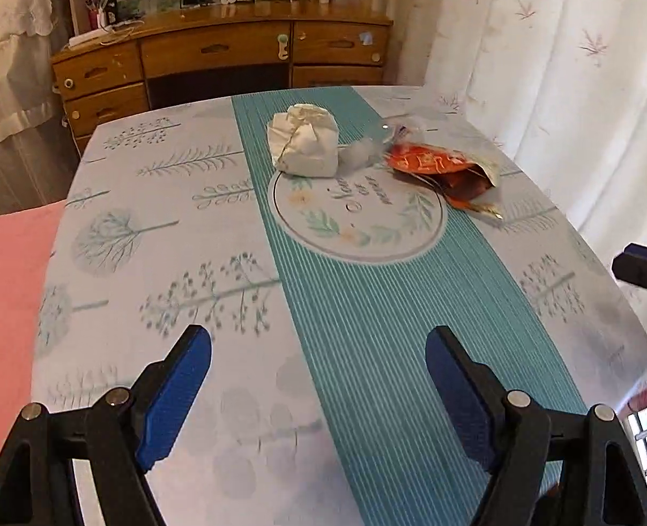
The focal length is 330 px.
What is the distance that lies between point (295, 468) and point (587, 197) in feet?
1.957

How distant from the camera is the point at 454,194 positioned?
1.237ft

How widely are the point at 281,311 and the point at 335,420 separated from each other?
0.098 metres

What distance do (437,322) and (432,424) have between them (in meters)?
0.090

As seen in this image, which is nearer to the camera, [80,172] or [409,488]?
[409,488]

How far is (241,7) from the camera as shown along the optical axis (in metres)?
0.944

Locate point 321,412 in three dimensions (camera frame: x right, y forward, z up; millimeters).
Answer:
(-1, 217, -106)

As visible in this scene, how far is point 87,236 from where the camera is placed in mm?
294

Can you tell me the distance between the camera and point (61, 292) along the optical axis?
0.812 feet

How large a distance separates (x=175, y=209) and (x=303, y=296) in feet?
0.569

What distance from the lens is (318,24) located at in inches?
33.36

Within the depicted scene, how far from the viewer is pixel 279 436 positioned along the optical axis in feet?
0.667

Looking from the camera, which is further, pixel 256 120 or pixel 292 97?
pixel 292 97

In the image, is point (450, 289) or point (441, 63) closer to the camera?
point (450, 289)

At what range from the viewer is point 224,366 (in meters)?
0.232

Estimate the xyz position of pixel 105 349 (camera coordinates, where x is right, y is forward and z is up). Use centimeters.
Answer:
(-17.9, 22.3, -7.4)

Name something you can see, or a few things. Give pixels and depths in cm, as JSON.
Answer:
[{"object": "bench", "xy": [144, 230], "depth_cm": 30.6}, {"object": "orange wrapper", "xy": [439, 165], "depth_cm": 37.3}]

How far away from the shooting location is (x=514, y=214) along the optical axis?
374 millimetres
